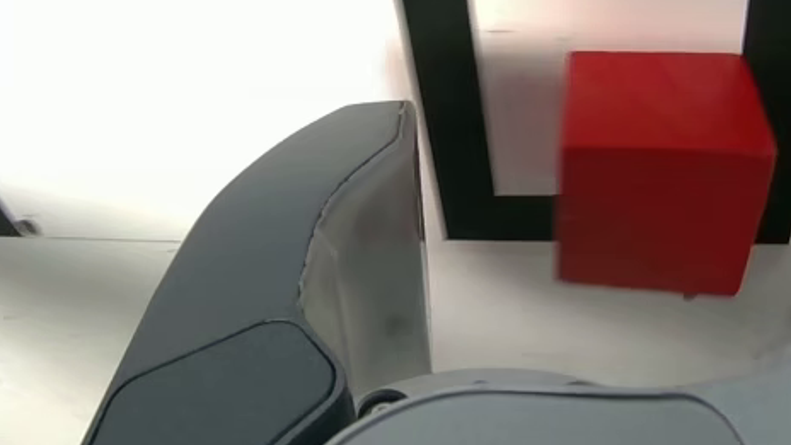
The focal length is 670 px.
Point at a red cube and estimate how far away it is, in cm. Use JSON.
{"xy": [658, 178], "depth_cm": 13.1}
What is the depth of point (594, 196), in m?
0.137
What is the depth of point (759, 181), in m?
0.126
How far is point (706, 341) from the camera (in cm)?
21.4
